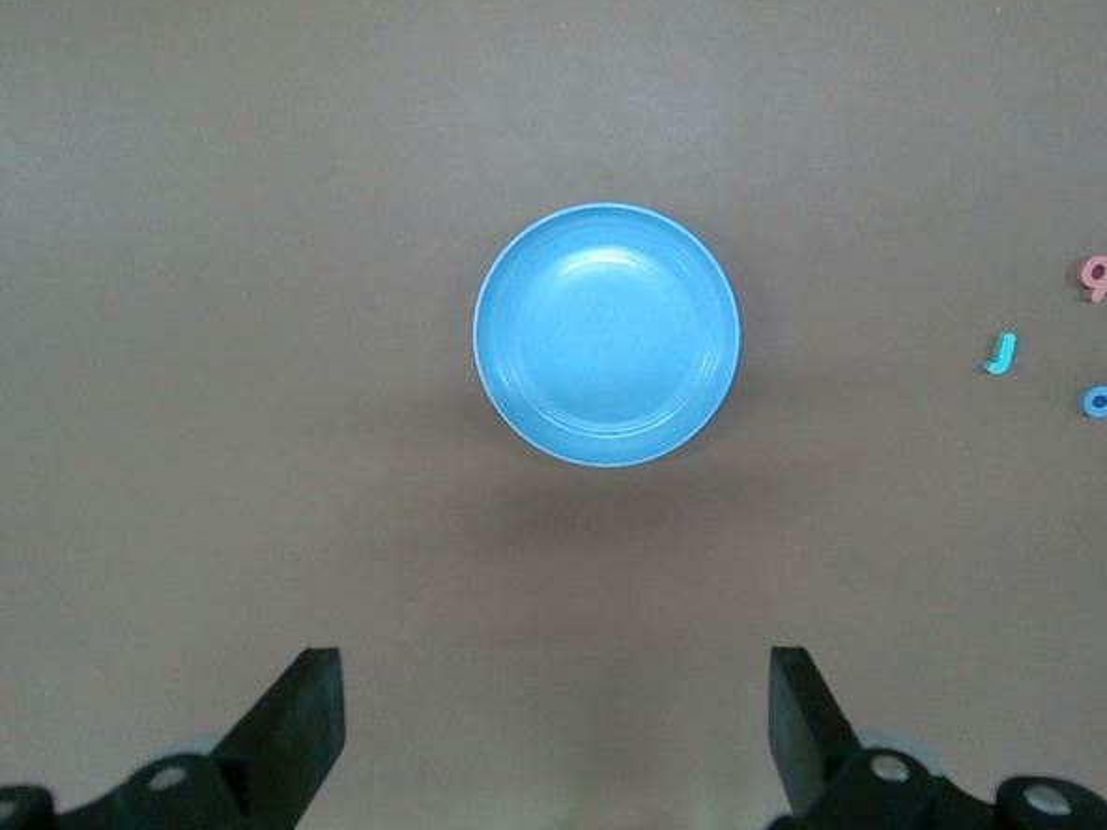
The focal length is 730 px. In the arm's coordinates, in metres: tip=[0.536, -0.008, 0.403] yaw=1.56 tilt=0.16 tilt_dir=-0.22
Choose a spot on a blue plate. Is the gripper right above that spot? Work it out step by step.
Blue plate: at (604, 316)
Where the gripper would land: (607, 345)
Offset right in the picture ≈ -0.001 m
Offset up in the picture ≈ 0.022 m
Picture right, in the arm's axes = (cos(yaw), sin(yaw)) = (cos(1.56), sin(1.56)) = (0.011, 1.000)
Picture up, in the arm's axes = (-sin(yaw), cos(yaw)) = (-1.000, 0.011)
Move = offset right × picture right + offset up × picture up = -0.001 × (0.011, 1.000) + 0.022 × (-1.000, 0.011) = (-0.022, -0.001) m
New position = tip + move = (0.536, -0.008) + (-0.022, -0.001) = (0.514, -0.009) m
Length of the move = √((-0.022)² + (-0.001)²) = 0.022 m
Lined up (within 0.02 m)? 0.022 ≥ 0.02, so no
